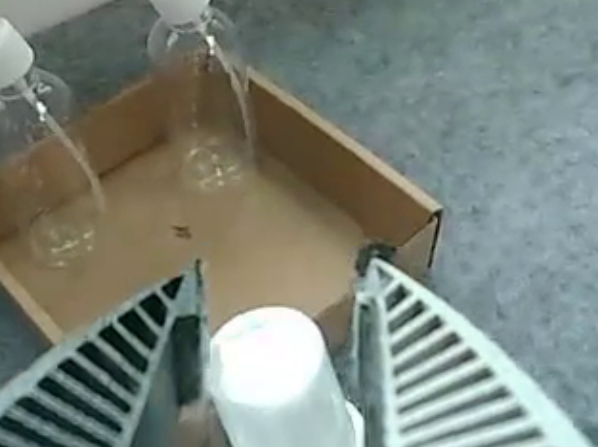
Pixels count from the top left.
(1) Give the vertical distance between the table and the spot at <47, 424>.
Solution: 229 mm
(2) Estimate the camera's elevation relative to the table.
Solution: 320 mm
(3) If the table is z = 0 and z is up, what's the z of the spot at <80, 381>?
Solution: 224 mm
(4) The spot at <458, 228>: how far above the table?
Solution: 0 mm
